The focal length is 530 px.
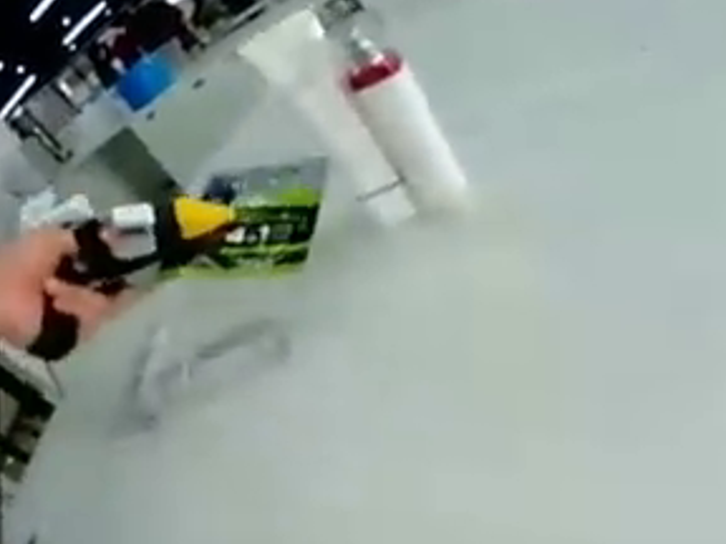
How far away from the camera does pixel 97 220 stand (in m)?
0.359

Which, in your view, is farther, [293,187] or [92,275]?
[293,187]

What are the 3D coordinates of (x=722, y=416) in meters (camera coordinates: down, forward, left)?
(0.055, 0.189, -0.160)

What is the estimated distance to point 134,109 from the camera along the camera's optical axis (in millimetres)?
2978

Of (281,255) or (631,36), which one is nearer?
(281,255)

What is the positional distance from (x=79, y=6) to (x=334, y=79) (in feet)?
18.214

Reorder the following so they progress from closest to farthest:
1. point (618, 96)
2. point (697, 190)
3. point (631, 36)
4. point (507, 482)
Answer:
point (507, 482) → point (697, 190) → point (618, 96) → point (631, 36)

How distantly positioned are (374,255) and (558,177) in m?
0.153

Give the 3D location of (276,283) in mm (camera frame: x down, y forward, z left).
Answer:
(9, 460, 76)

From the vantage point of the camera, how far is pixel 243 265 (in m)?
0.383

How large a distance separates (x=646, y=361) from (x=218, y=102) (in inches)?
115.88

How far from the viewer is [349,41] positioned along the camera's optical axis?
13.43 inches

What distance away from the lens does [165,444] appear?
0.378m

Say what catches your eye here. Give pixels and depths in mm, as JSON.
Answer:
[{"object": "white tube", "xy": [321, 107], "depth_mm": 370}, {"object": "green-printed sachet", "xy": [263, 225], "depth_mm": 398}, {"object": "red-capped white bottle", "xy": [404, 132], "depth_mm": 366}, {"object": "table", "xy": [510, 396], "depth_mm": 256}]

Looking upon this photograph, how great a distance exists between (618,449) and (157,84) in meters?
3.268

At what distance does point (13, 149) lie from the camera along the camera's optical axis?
3829 mm

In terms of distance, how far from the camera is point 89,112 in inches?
122.54

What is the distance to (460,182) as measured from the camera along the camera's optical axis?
39.5 cm
